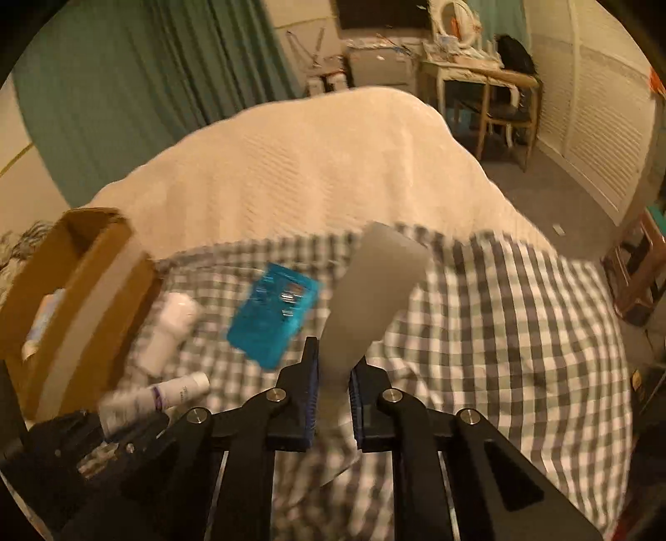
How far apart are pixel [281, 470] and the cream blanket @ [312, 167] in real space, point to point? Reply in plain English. Going straight from pixel [281, 470] to the cream blanket @ [312, 167] covers 37.6 centimeters.
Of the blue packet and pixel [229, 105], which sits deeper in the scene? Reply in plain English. When the blue packet and pixel [229, 105] are compared by camera distance, the farther is pixel [229, 105].
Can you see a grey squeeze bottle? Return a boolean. True
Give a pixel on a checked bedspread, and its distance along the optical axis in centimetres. [500, 333], 15.9 centimeters
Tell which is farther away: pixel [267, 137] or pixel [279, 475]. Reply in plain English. Between pixel [279, 475] and pixel [267, 137], the one that lies farther from the camera is pixel [267, 137].
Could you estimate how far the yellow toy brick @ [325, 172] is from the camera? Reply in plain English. I don't see a yellow toy brick.
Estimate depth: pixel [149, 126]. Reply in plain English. The camera is separated from pixel [149, 126] by 123.4 centimeters.
